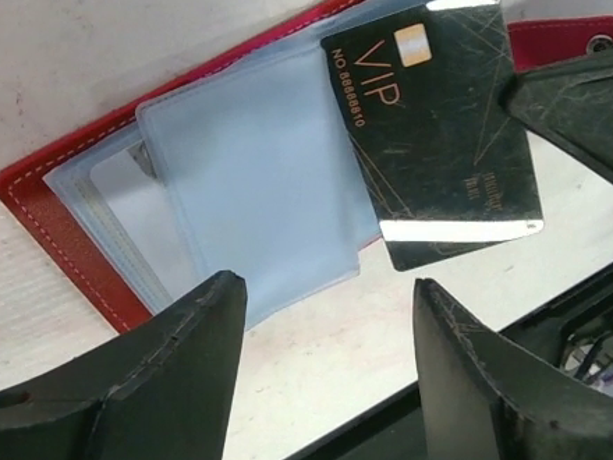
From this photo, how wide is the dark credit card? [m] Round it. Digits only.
0.05
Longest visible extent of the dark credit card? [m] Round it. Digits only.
0.08
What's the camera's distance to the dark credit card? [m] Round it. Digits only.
0.18
